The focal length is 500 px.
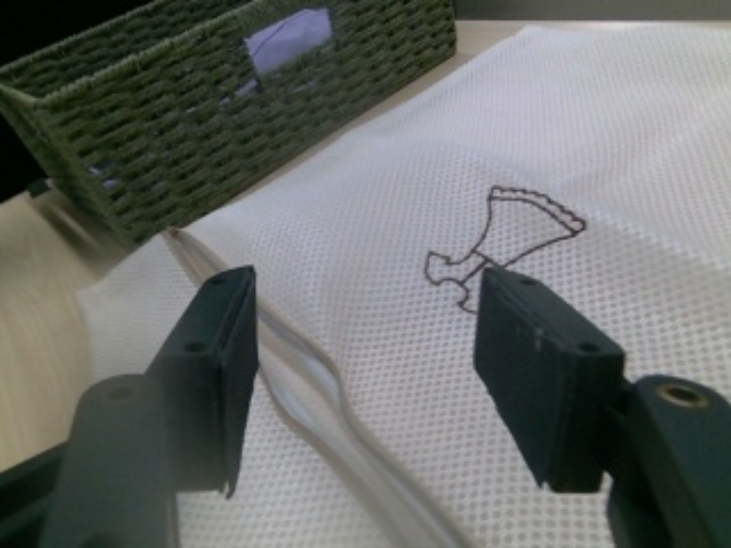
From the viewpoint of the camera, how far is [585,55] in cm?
42.0

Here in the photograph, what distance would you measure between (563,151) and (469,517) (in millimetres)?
236

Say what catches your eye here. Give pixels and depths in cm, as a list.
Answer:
- zipper (298,368): 22.7 cm
- drawing (505,243): 25.1 cm
- basket (186,117): 34.7 cm

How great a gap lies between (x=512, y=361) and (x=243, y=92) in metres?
0.342

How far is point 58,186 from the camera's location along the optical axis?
0.460 metres

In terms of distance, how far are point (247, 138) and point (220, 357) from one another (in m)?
0.342

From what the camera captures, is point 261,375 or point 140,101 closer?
point 261,375

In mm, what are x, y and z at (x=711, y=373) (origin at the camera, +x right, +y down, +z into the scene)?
(119, 34, 181)

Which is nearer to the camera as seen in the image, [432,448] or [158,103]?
[432,448]

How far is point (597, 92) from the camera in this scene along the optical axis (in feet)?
1.197

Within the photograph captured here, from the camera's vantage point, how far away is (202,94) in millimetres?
349

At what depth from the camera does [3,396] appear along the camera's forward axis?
274 millimetres

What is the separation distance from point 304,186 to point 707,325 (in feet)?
0.753

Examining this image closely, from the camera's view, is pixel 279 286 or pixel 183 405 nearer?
pixel 183 405

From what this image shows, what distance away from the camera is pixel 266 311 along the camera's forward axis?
251 mm

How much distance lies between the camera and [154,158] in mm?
341

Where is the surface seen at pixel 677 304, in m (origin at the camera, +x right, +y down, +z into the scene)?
(0.121, 0.012, 0.204)

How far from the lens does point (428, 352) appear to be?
21.6cm
